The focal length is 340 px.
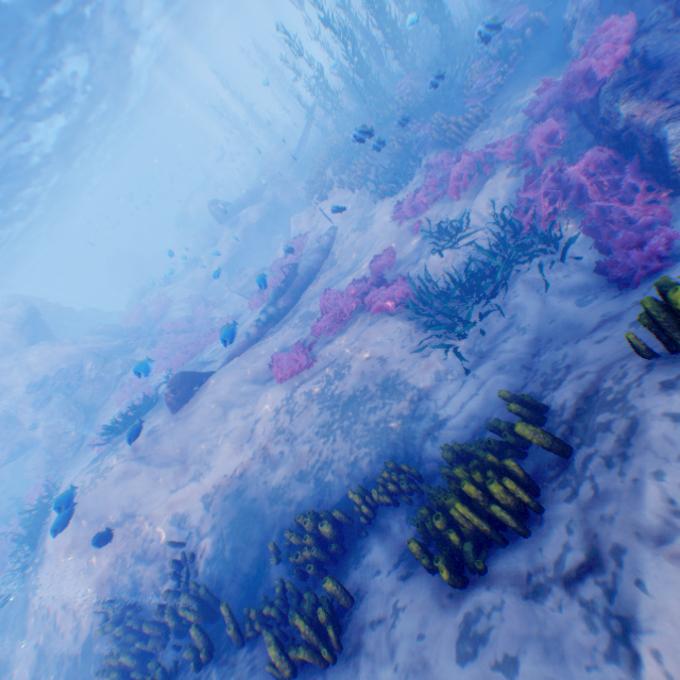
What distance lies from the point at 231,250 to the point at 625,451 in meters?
27.7

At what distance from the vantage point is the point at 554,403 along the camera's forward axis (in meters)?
4.74

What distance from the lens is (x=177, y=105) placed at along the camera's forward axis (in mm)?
65750

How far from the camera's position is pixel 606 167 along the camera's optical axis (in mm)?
7062

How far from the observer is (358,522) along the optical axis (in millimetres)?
6445

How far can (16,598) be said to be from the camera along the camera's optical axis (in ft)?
41.7

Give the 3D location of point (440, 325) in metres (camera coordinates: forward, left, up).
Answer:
(8.41, -2.48, 0.35)

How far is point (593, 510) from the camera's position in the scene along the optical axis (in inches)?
122

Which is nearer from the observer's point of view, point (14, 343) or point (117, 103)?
point (14, 343)

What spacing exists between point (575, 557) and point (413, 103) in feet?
55.3

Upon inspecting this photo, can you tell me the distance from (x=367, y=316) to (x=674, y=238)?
22.6 feet

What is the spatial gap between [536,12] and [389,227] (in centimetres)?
861

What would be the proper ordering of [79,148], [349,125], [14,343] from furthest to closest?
[79,148]
[14,343]
[349,125]

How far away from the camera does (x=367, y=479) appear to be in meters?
6.96

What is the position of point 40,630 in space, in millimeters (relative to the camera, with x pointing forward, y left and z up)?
(10125, 8907, -8654)

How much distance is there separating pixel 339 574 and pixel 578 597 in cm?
396

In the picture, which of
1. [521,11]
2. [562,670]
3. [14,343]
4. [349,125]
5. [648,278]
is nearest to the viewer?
[562,670]

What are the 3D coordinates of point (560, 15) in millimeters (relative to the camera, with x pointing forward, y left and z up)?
(10570, -6854, 10091)

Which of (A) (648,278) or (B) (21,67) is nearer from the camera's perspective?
(A) (648,278)

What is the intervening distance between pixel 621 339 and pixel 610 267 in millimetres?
2414

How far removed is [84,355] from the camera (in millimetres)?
21359

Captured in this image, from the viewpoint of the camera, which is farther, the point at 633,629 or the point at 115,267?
the point at 115,267

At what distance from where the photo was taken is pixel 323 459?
7.78 meters
